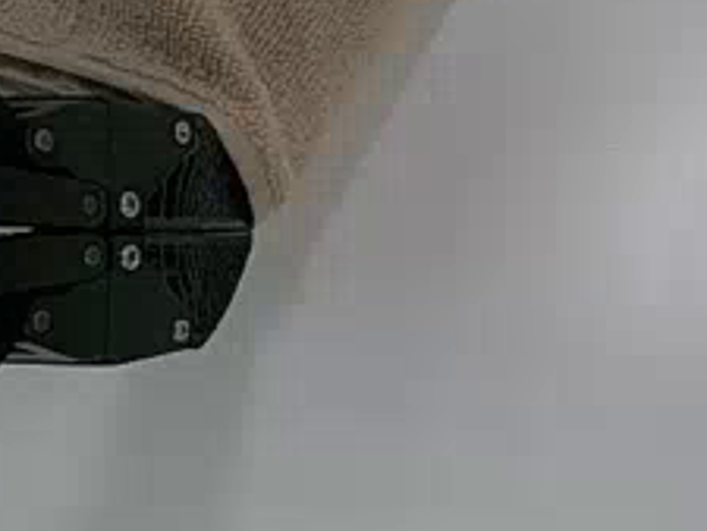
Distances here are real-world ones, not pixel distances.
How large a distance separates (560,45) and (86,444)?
21.3 centimetres

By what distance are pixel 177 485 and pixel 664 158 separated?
0.212 meters

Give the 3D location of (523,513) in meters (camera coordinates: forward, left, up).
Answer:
(0.230, -0.058, -0.085)

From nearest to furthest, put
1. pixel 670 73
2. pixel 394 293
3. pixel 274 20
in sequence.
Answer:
pixel 274 20
pixel 394 293
pixel 670 73

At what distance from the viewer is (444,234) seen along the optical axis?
0.782 ft

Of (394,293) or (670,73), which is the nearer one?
(394,293)

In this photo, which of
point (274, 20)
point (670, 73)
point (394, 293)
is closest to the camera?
point (274, 20)

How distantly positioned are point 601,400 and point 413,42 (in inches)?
5.85

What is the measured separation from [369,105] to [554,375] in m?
0.117

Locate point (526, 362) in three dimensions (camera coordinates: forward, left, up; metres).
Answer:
(0.238, -0.061, -0.035)

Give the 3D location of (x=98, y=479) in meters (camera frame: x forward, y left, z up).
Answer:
(0.208, 0.069, -0.059)

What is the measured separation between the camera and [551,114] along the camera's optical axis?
0.254 meters

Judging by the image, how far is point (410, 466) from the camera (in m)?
0.225

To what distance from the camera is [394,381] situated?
228 mm

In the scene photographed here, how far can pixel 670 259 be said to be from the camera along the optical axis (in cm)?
25.6

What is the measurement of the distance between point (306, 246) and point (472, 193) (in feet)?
0.205

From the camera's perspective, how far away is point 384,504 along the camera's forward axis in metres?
0.222

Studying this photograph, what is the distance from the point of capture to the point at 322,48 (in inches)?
8.37

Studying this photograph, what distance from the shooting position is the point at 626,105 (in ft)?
0.860

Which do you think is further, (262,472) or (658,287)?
(658,287)

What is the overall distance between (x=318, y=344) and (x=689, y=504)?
152 mm

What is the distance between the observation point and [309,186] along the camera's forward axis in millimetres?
231

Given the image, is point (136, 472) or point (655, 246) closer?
point (136, 472)
